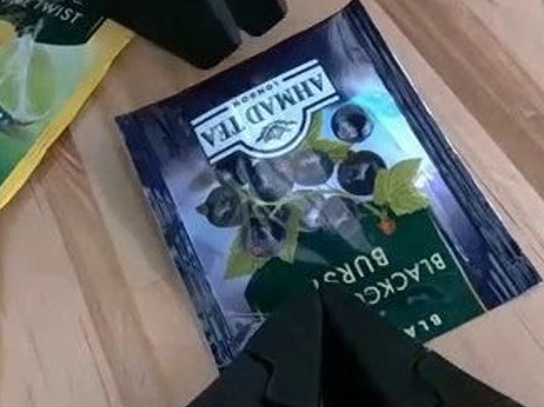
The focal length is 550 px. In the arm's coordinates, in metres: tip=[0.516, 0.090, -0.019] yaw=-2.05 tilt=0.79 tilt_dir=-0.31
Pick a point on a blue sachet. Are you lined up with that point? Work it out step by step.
Blue sachet: at (317, 197)
Spot straight below the gripper: (324, 304)
Gap right in the picture: about 0.001 m
Gap up in the picture: about 0.014 m
Picture right, in the arm's axes = (cos(yaw), sin(yaw)) = (cos(-2.05), sin(-2.05)) = (-0.461, -0.887)
Picture up, in the arm's axes = (-sin(yaw), cos(yaw)) = (0.887, -0.461)
Move = gap right * picture right + gap up * picture up = 0.001 * (-0.461, -0.887) + 0.014 * (0.887, -0.461) = (0.012, -0.007) m
New position = tip + move = (0.516, 0.090) + (0.012, -0.007) = (0.528, 0.083) m
Length of the move = sqrt(0.012^2 + (-0.007)^2) = 0.014 m
Lined up (within 0.02 m)? 0.014 < 0.02, so yes
